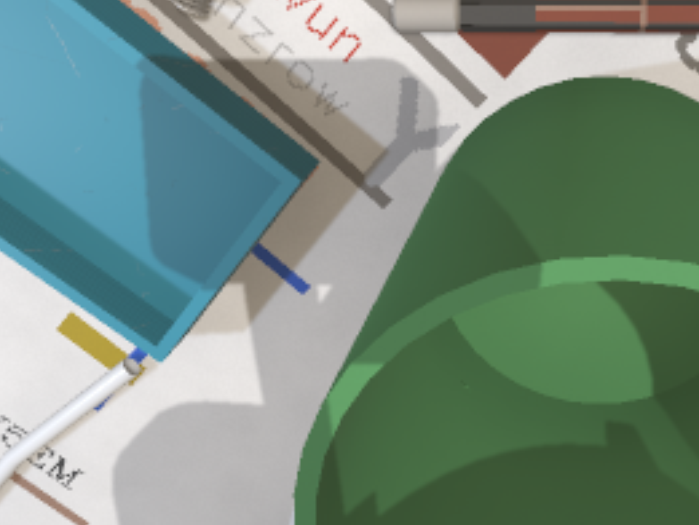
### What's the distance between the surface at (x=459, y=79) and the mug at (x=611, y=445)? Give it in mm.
93

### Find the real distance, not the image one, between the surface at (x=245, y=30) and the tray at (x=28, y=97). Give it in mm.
55

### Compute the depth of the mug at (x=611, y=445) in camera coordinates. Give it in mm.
204

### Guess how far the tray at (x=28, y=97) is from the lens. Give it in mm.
230

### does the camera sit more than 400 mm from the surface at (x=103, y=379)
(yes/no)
No.

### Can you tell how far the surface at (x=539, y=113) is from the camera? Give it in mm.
175

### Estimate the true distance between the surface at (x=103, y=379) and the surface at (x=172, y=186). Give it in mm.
60

